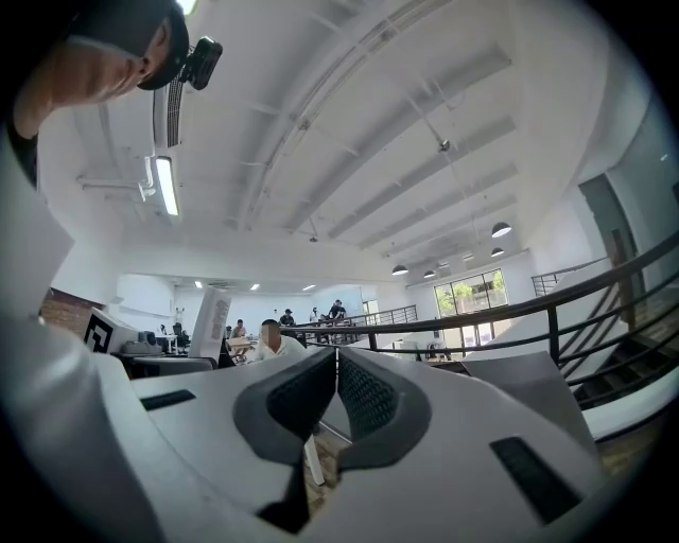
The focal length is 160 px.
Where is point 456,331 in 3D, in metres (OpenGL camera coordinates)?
(7.090, -3.554, -7.779)

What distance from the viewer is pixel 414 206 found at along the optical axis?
4.618 meters

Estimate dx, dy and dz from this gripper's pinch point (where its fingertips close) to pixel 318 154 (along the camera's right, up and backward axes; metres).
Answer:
(-0.307, 2.223, -2.486)

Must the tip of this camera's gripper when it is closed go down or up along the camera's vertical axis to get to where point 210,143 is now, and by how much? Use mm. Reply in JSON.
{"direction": "up", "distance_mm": 2068}

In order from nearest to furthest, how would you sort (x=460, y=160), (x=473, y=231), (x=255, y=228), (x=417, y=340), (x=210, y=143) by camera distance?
(x=210, y=143) → (x=460, y=160) → (x=255, y=228) → (x=473, y=231) → (x=417, y=340)

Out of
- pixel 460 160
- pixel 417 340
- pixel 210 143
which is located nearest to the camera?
pixel 210 143

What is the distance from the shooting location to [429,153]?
273.8 cm

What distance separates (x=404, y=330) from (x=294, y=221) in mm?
4261

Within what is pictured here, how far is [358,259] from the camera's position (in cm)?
670.8

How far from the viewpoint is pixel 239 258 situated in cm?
414.8

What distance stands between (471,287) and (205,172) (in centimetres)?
998.0

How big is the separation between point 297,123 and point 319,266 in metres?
4.370

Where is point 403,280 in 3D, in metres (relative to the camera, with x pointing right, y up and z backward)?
(3.472, -0.493, -7.831)

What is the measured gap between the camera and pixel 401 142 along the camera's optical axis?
2.511 m

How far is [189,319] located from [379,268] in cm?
900.0

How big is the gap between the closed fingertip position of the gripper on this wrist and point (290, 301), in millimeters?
7388

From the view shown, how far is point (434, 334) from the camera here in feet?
27.996

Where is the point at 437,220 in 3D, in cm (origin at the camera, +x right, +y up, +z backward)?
(376.5, 188.3, -521.0)

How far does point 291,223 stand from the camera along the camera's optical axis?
467.5 cm

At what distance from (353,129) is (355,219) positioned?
2.881 metres

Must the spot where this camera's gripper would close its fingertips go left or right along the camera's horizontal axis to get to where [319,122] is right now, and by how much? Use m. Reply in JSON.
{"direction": "left", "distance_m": 0.241}

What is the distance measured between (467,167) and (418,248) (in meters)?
4.615

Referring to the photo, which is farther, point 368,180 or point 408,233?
point 408,233

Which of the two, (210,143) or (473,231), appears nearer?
(210,143)

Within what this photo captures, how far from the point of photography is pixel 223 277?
383.8 cm

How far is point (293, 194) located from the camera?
3.523 meters
